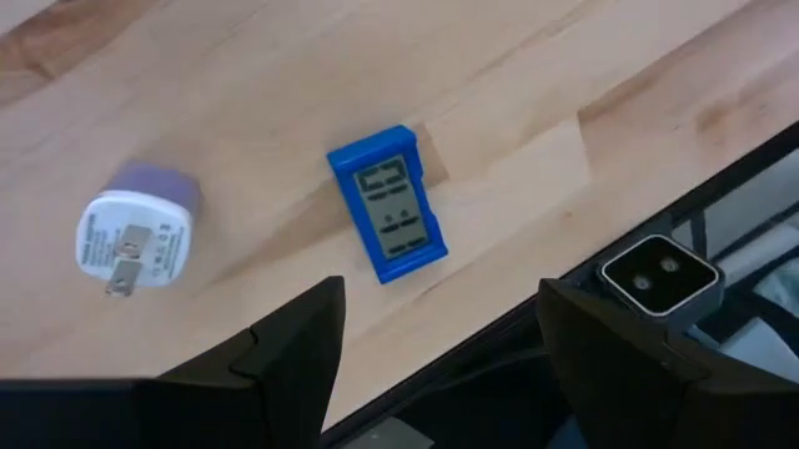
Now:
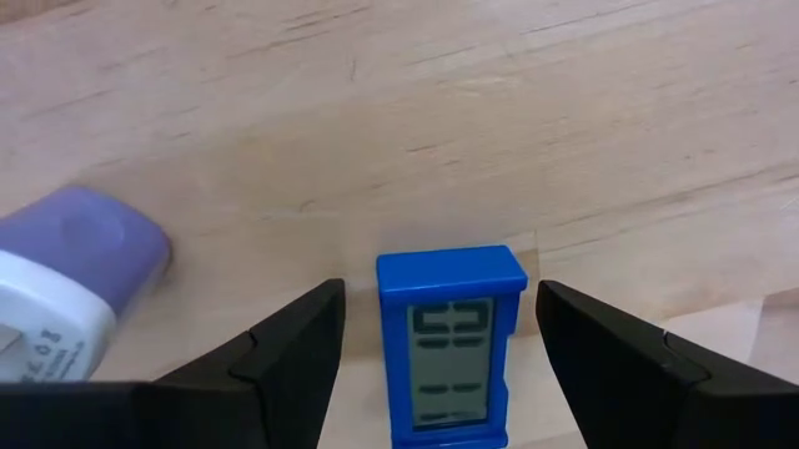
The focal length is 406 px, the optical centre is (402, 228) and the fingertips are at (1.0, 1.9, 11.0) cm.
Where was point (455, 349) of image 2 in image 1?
[392, 196]
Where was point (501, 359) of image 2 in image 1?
[423, 193]
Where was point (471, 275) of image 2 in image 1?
[383, 143]
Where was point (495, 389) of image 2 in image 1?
[427, 217]
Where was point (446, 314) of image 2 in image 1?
[378, 174]
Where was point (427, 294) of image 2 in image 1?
[362, 162]
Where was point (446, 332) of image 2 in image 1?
[382, 186]
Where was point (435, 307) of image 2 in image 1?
[369, 171]
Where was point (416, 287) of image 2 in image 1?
[353, 158]
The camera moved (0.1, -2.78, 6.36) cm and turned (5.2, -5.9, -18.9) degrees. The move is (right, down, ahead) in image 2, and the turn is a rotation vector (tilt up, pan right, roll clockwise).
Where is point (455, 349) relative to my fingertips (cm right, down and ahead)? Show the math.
In image 1: (392, 196)
Lens distortion: small
Corrected for the turn = (392, 196) rotated by (-5.2, 5.9, 18.9) degrees = (438, 238)
Parallax in y = 238 − 349 = -111 px
Pixels from centre = 238 − 228 = 10 px
Depth = (focal length × move down − pixels from centre × move ahead) ÷ parallax = (406 × (-2.78) − 10 × 6.36) ÷ (-111) = (-1128.68 − 63.6) ÷ (-111) = -1192.28 ÷ (-111) = 10.7 cm
Right of the camera = (x − centre x) × depth ÷ focal length = (455 − 402) × 10.7 ÷ 406 = 1.4 cm
Down from the camera = (y − centre y) × depth ÷ focal length = (349 − 228) × 10.7 ÷ 406 = 3.2 cm
Offset = (right, down, depth) − fingertips = (1.4, 3.2, 10.7) − (1.0, 1.9, 11.0) = (0.4, 1.3, -0.3) cm
Is that point where the fingertips would close? maybe
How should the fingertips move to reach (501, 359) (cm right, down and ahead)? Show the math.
In image 1: (423, 193)
Lens distortion: small
Corrected for the turn = (423, 193) rotated by (-5.2, 5.9, 18.9) degrees = (469, 245)
Parallax in y = 245 − 359 = -114 px
Pixels from centre = 245 − 228 = 17 px
Depth = (focal length × move down − pixels from centre × move ahead) ÷ parallax = (406 × (-2.78) − 17 × 6.36) ÷ (-114) = (-1128.68 − 108.12) ÷ (-114) = -1236.8 ÷ (-114) = 10.8 cm
Right of the camera = (x − centre x) × depth ÷ focal length = (501 − 402) × 10.8 ÷ 406 = 2.6 cm
Down from the camera = (y − centre y) × depth ÷ focal length = (359 − 228) × 10.8 ÷ 406 = 3.5 cm
Offset = (right, down, depth) − fingertips = (2.6, 3.5, 10.8) − (1.0, 1.9, 11.0) = (1.6, 1.6, -0.2) cm
Is that point where the fingertips would close? maybe
